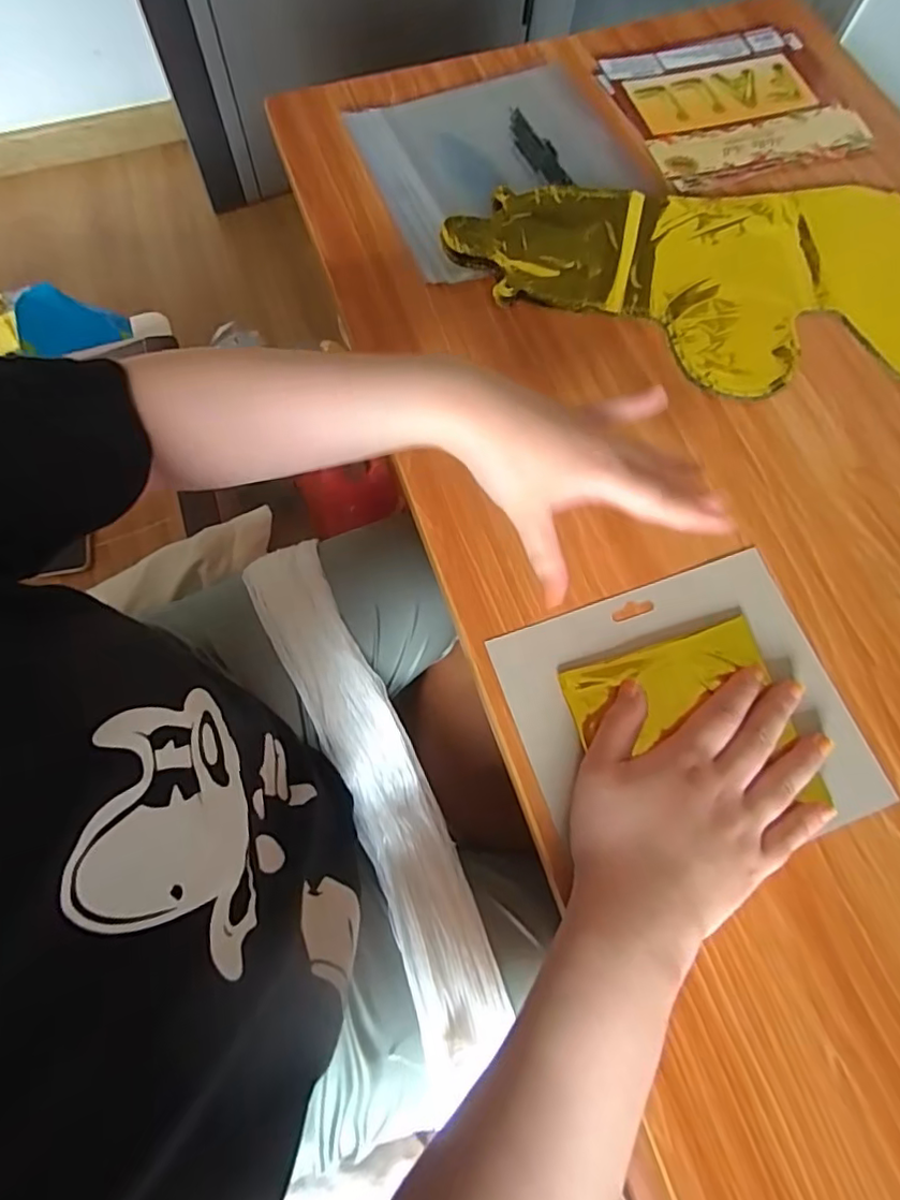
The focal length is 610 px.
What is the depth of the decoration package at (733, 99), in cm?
54.7
